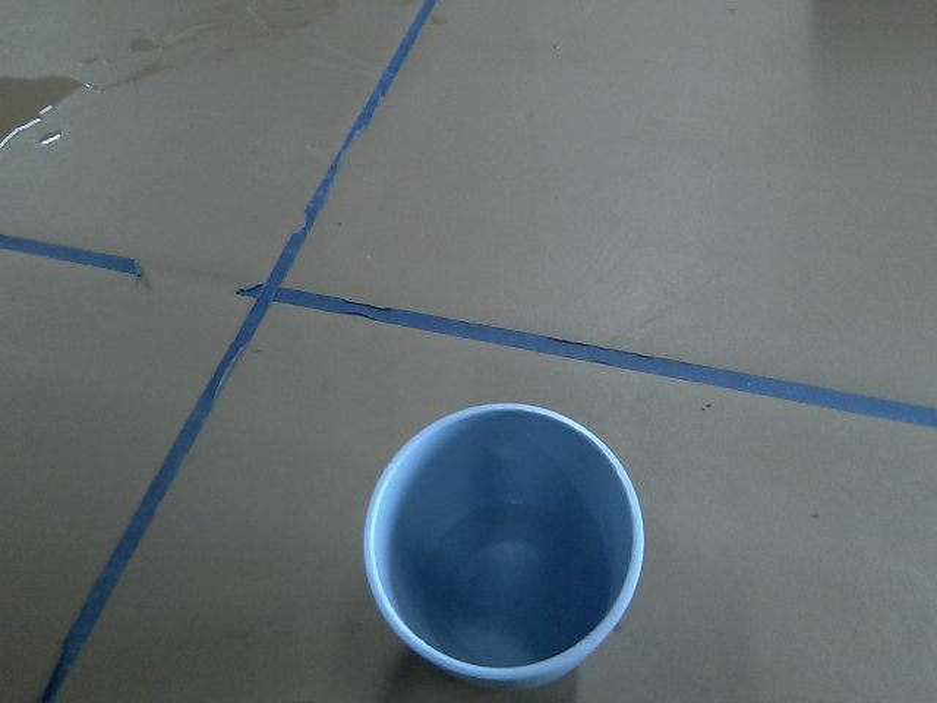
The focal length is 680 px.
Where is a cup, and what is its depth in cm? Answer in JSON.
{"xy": [505, 527], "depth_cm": 26.7}
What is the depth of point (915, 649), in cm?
25.7
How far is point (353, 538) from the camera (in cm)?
29.8
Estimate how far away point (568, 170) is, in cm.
41.4
